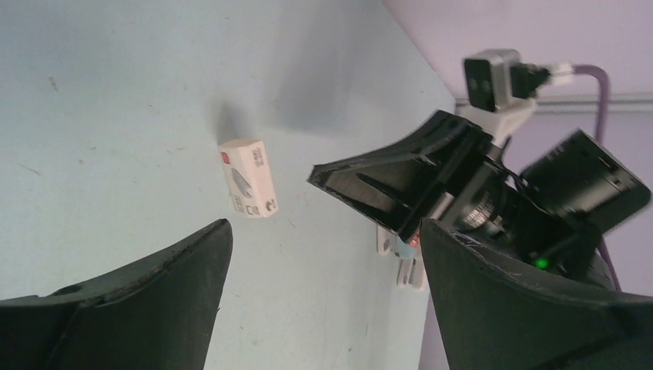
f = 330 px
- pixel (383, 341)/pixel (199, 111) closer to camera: pixel (199, 111)
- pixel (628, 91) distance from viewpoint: 56.6 cm
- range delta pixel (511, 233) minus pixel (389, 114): -19.7 cm
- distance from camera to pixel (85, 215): 16.8 cm
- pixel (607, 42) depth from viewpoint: 42.5 cm
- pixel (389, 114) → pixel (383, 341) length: 37.1 cm
